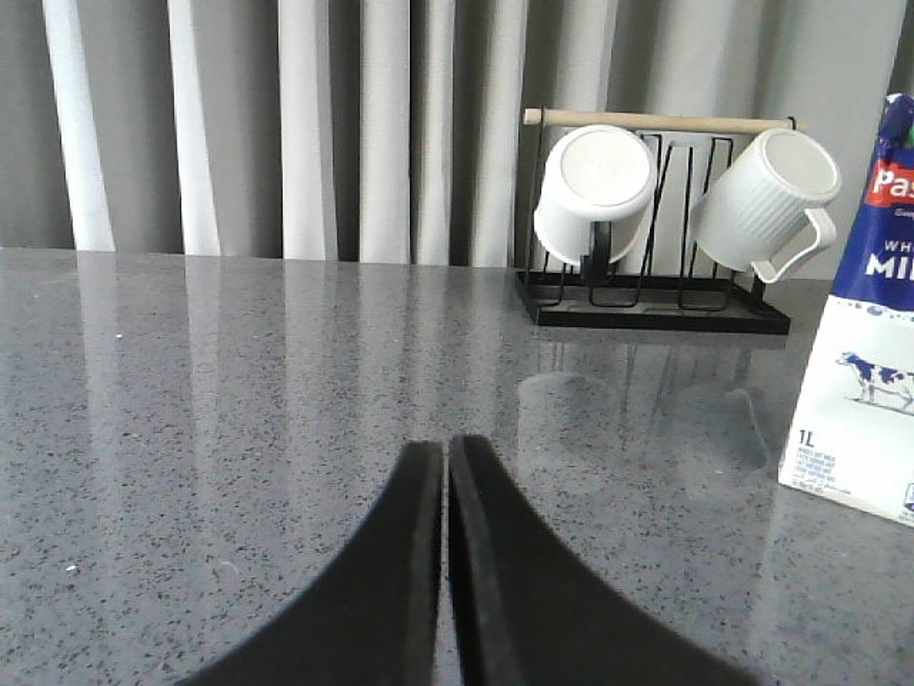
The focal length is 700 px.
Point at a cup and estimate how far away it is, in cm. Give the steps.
Pixel: (779, 185)
Edges: (729, 168), (819, 250)
Size in the image = sqrt((819 - 729)^2 + (250 - 168)^2) = 122 px
True size: about 9.7 cm
Distance from the camera = focal length * true size / size in the image = 700 * 9.7 / 122 = 55.7 cm
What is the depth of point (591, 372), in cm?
52.2
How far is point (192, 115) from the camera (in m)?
0.723
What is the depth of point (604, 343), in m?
0.581
